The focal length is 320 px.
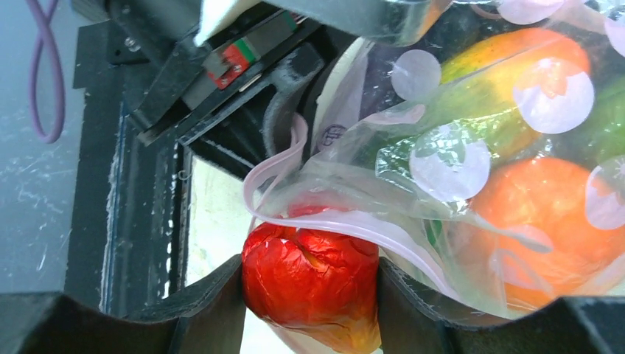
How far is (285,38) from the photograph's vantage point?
10.3 cm

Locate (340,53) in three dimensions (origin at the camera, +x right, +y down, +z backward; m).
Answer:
(0.009, -0.049, -0.124)

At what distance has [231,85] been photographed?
0.351ft

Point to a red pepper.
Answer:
[312, 276]

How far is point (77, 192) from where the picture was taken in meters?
0.299

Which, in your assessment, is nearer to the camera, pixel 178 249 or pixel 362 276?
pixel 362 276

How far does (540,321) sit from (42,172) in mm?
411

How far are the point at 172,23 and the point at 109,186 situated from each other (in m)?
0.232

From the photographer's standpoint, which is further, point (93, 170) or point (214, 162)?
point (93, 170)

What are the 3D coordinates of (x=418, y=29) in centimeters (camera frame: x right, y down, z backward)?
(2.0, -3.1, -6.4)

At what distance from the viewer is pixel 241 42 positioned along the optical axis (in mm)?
93

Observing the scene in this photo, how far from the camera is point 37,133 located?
324 mm

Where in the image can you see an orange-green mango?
(501, 81)

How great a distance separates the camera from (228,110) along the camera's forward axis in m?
0.127

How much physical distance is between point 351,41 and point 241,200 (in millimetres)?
169

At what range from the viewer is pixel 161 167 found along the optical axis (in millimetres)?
281

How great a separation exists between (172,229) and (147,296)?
0.197 feet

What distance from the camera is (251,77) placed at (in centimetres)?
10.1

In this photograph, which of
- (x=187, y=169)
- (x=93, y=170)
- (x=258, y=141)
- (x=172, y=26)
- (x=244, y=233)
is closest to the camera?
(x=172, y=26)
